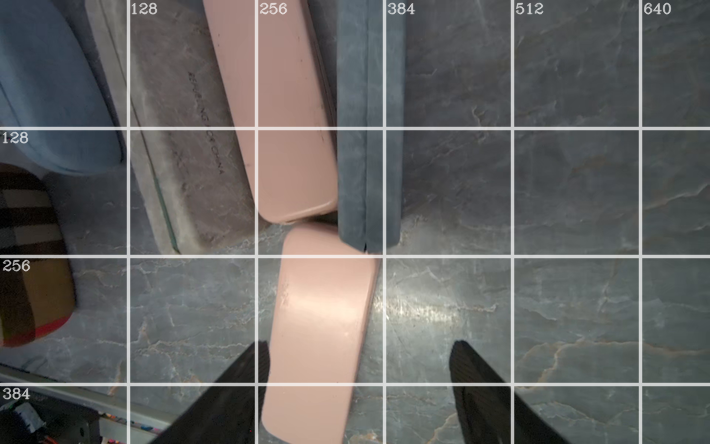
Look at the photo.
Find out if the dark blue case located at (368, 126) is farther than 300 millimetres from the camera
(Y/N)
N

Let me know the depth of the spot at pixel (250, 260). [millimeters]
216 millimetres

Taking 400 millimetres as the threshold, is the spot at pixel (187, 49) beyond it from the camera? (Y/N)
N

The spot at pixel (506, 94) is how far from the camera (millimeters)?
165 millimetres

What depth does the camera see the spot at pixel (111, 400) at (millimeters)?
272 millimetres

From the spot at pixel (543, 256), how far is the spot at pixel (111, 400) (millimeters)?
439 millimetres

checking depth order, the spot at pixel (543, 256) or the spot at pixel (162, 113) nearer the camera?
the spot at pixel (162, 113)

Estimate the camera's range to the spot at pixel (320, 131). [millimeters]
160 millimetres

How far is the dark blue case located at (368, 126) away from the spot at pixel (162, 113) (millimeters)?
122 millimetres

